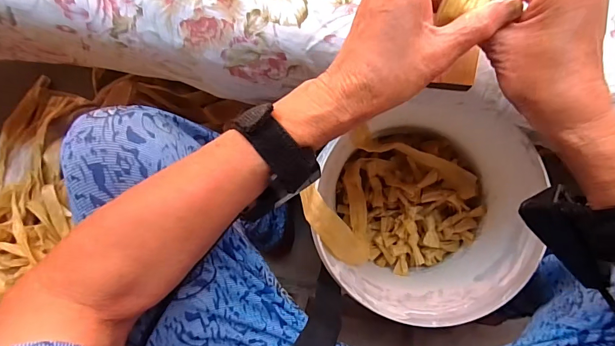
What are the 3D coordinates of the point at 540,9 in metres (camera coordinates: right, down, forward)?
(0.128, -0.090, 0.211)

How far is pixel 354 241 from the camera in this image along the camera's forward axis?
1.557 ft

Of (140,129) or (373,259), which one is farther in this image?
(373,259)

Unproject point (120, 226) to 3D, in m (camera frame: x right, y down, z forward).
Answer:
(-0.109, 0.031, 0.229)

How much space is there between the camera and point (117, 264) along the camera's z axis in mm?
225

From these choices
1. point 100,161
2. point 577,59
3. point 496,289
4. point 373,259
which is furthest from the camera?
point 373,259

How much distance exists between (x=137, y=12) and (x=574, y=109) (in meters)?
0.371

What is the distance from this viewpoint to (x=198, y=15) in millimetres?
365

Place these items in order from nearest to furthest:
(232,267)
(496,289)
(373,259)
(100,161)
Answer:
(100,161), (232,267), (496,289), (373,259)

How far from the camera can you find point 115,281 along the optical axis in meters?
0.225

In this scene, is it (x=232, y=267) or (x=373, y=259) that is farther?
(x=373, y=259)

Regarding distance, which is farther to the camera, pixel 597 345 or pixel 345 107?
pixel 597 345

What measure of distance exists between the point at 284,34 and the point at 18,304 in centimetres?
27.6

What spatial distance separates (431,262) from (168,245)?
1.569 ft

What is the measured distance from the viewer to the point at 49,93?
2.511ft

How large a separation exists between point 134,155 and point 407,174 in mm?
434

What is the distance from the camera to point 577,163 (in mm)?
216

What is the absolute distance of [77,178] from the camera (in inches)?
10.59

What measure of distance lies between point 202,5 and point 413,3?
219mm

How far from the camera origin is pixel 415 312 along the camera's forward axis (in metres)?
0.447

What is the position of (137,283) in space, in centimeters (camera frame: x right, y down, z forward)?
(-10.1, 6.6, 23.3)

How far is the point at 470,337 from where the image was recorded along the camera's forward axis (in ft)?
2.089

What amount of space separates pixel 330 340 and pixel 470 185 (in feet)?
1.192
